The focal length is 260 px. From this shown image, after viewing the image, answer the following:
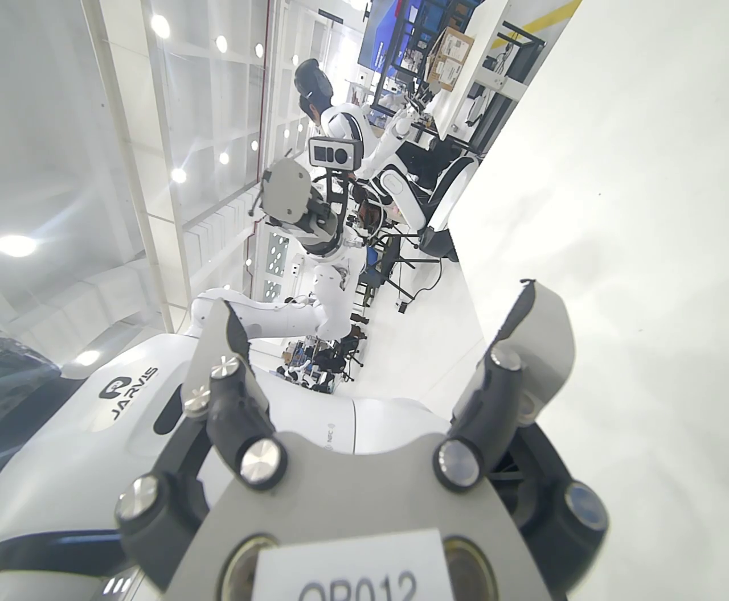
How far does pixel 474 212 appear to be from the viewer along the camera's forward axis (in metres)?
0.506

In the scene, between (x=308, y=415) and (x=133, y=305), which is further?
(x=133, y=305)

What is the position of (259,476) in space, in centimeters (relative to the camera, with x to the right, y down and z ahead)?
(-2.9, 4.6, 6.0)

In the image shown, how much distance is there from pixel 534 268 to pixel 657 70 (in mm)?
199

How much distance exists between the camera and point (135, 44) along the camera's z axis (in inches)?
92.87

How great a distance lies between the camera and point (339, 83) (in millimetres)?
4499

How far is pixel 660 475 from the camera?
0.146 meters

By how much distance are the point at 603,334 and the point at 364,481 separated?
9.06 inches

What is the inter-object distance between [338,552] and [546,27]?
2810 millimetres

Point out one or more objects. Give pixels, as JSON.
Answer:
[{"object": "zip tie", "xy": [254, 206]}]

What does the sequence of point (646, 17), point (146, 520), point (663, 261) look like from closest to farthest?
1. point (146, 520)
2. point (663, 261)
3. point (646, 17)

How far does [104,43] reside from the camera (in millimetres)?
2302

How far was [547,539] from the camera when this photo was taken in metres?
0.062

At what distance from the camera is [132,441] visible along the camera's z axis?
0.952 ft

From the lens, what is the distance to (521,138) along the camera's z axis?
0.414 m

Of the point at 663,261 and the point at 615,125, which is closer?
the point at 663,261

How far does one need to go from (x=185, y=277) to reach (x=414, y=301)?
3.545 metres

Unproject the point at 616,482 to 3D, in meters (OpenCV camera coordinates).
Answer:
(0.152, 0.130, 0.164)
